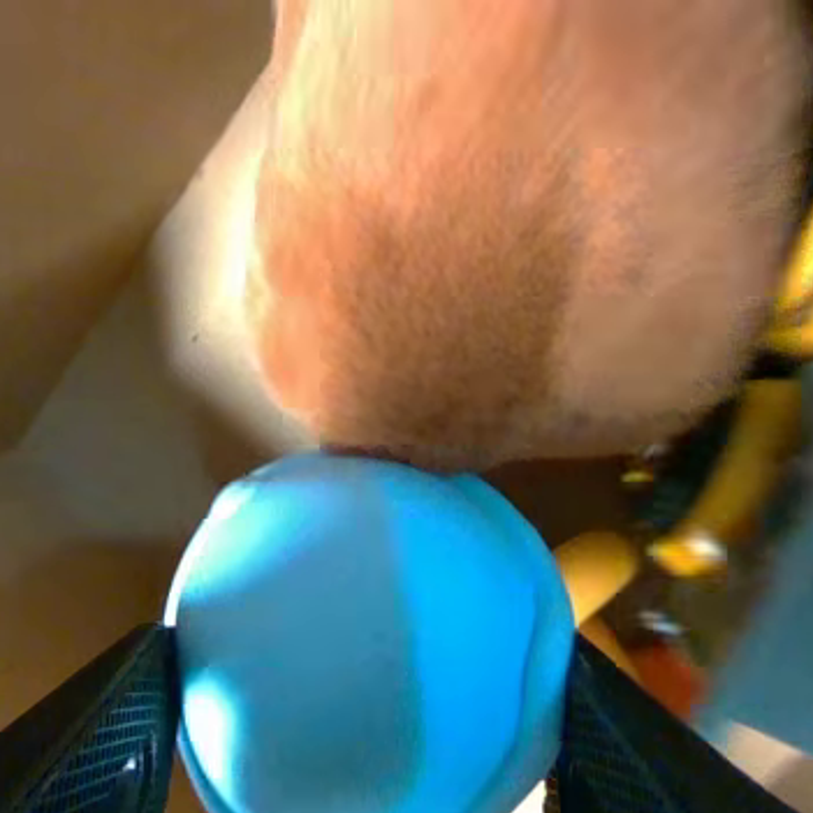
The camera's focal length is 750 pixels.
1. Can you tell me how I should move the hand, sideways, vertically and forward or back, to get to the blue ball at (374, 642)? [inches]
Right 0.1 inches, up 0.4 inches, back 0.2 inches.
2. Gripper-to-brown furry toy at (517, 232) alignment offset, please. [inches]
Right 0.8 inches, up 2.1 inches.
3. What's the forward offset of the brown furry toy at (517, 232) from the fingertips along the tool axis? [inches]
Roughly 0.6 inches.
